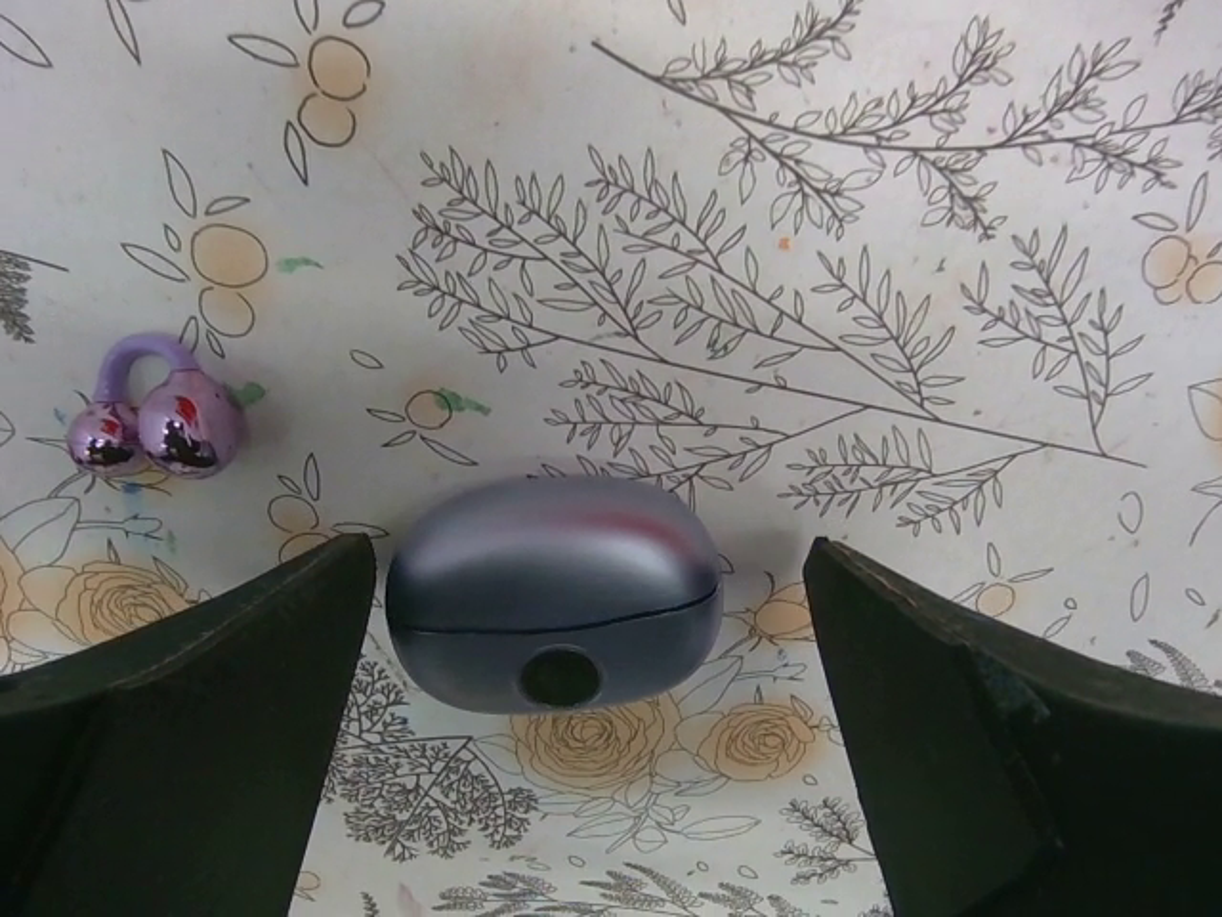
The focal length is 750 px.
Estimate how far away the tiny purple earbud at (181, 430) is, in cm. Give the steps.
True span ≈ 2.8 cm
Opposite edges: (96, 387), (233, 456)
Span in pixels = √((233 - 96)² + (456 - 387)²) = 153 px
Distance = focal length · true span / span in pixels = 750 · 2.8 / 153 = 13.7 cm
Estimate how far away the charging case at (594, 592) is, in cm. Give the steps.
True span ≈ 6.2 cm
Opposite edges: (386, 604), (721, 585)
Span in pixels = √((721 - 386)² + (604 - 585)²) = 336 px
Distance = focal length · true span / span in pixels = 750 · 6.2 / 336 = 13.8 cm
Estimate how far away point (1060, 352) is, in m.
0.144
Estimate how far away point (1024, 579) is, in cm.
16.7
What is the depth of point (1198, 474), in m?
0.158
